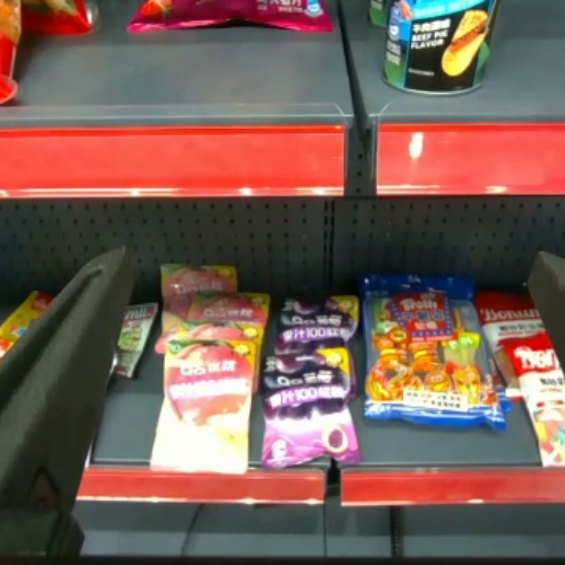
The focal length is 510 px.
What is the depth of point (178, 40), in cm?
41.4
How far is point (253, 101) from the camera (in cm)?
30.8
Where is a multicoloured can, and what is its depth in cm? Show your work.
Location: (438, 46)
Opposite edges: (386, 47), (490, 47)
Apparent size = 490 - 386 = 104 px
Physical size ≈ 6.2 cm
Depth = focal length · physical size / apparent size = 510 · 6.2 / 104 = 30.4 cm
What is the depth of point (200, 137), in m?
0.290
